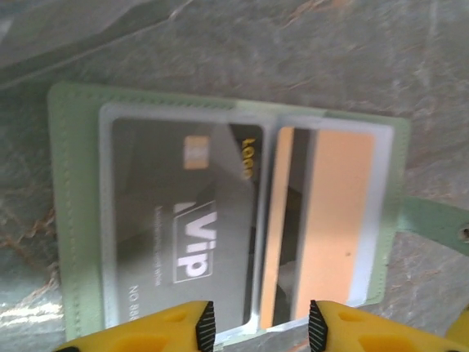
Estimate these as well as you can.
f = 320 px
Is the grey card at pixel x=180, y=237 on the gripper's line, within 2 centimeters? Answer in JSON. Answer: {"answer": false}
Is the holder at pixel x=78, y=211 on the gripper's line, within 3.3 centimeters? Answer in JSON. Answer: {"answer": false}
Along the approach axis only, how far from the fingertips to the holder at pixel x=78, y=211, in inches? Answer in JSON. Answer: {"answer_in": 0.8}
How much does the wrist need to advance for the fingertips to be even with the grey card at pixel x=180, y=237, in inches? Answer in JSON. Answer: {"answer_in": 1.3}
